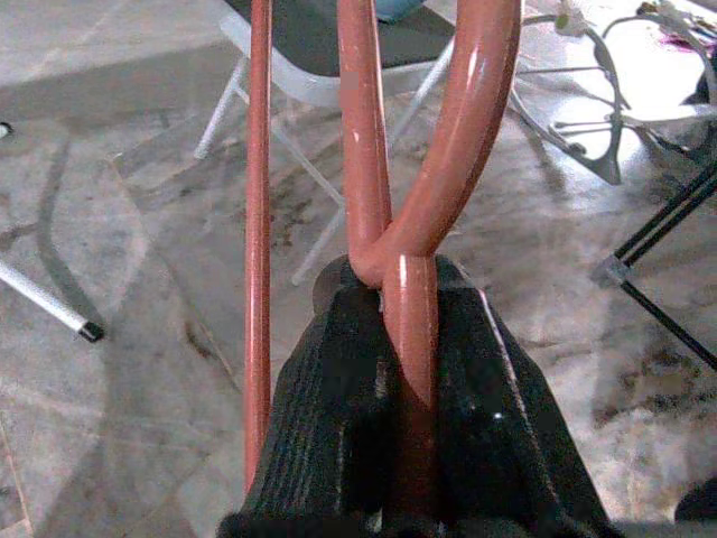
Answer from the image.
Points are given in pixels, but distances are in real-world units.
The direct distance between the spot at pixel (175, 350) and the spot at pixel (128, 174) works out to 43.4 cm.
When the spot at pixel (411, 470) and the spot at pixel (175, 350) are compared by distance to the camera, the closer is the spot at pixel (411, 470).
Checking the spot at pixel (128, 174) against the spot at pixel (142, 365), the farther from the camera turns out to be the spot at pixel (128, 174).
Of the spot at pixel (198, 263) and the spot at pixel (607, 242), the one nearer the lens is the spot at pixel (198, 263).
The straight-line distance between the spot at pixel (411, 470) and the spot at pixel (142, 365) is 78.1 cm.
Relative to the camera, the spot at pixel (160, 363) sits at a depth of 74.6 cm.
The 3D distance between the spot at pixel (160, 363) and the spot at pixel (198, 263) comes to 20.5 cm.
